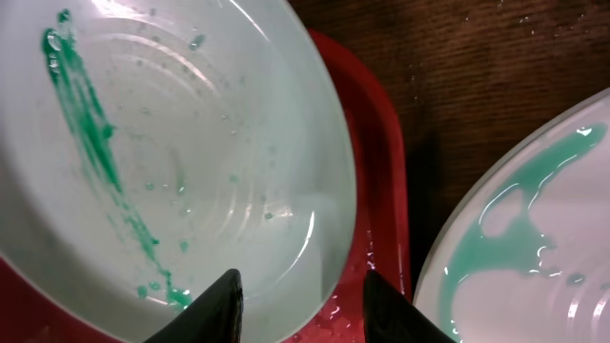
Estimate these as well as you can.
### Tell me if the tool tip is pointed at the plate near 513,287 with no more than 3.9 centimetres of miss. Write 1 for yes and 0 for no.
0

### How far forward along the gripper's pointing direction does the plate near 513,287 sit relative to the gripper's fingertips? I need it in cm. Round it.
Still 1 centimetre.

